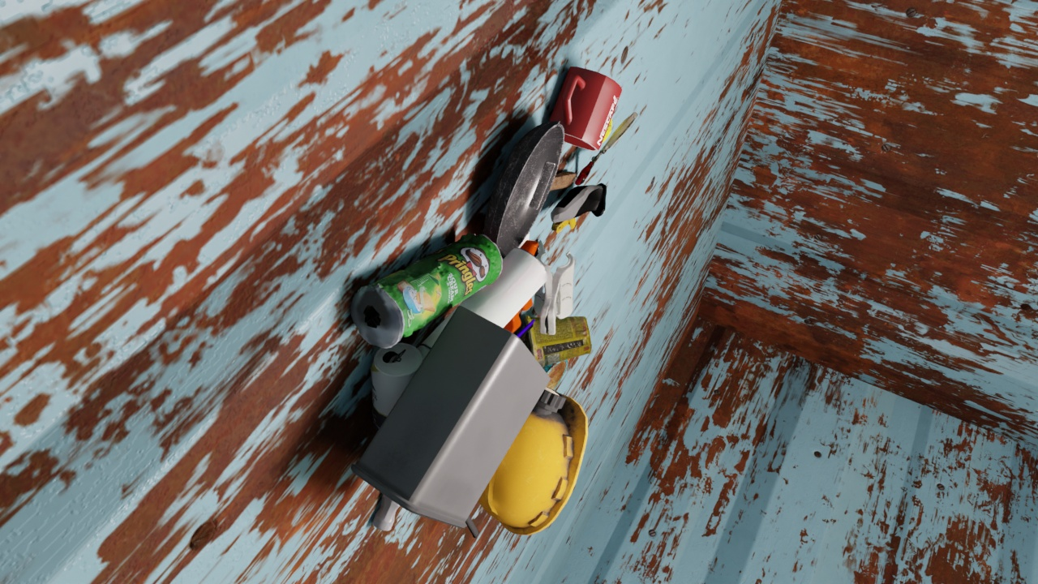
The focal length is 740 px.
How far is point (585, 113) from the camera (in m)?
1.04
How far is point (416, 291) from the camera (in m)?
0.84
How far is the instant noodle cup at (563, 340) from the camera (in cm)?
132.3
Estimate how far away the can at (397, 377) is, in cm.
90.6
